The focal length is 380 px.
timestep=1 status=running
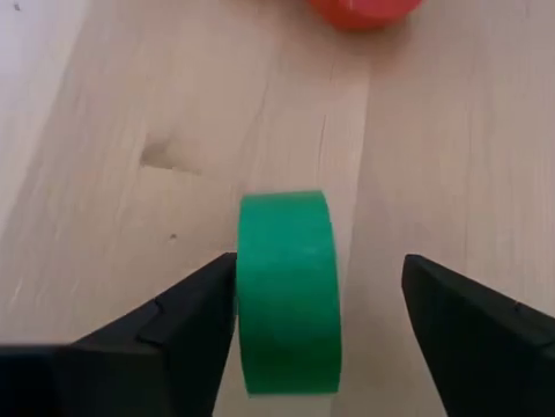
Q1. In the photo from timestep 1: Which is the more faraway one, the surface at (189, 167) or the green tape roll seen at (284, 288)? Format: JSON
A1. {"result": "surface at (189, 167)"}

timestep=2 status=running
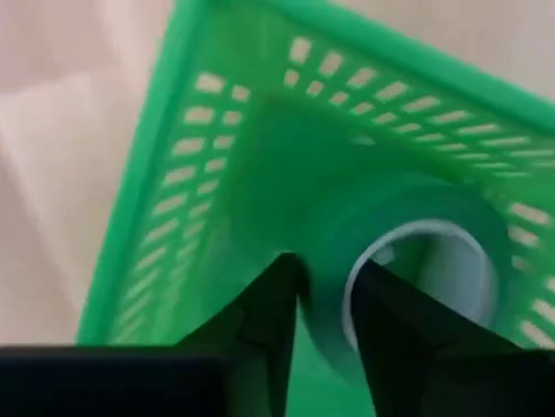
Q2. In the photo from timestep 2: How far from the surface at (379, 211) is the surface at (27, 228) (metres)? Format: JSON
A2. {"result_m": 0.119}

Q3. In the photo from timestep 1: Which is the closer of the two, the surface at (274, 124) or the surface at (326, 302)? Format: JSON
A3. {"result": "surface at (326, 302)"}

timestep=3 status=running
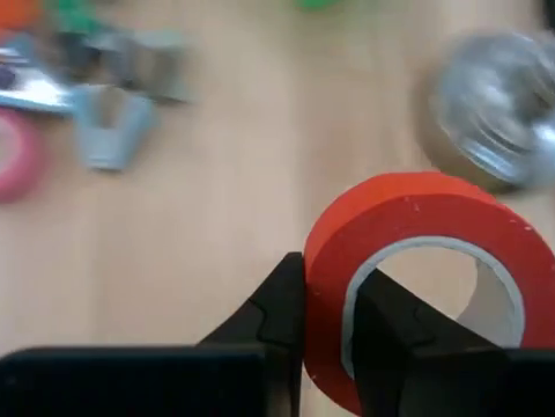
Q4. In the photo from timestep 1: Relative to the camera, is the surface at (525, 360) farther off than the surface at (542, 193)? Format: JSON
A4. {"result": false}

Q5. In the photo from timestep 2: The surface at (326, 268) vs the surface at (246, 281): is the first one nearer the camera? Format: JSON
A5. {"result": true}

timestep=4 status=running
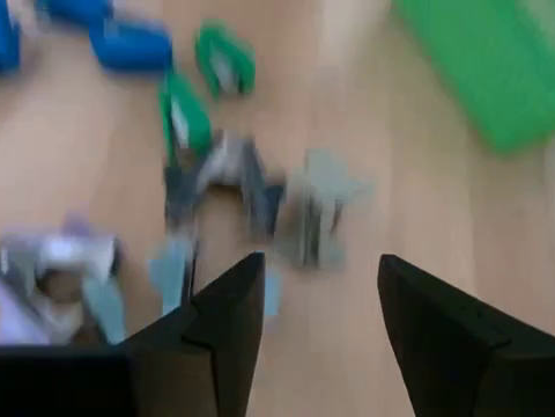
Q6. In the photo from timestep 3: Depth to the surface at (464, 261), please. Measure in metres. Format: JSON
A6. {"result_m": 0.278}

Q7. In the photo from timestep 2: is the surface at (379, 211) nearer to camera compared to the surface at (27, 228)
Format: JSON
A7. {"result": true}

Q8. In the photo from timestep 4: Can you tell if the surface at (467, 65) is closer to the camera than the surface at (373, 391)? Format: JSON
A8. {"result": false}

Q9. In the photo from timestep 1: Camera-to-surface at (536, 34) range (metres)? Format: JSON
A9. {"result_m": 0.173}

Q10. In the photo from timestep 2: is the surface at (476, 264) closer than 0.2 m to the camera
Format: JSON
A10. {"result": true}

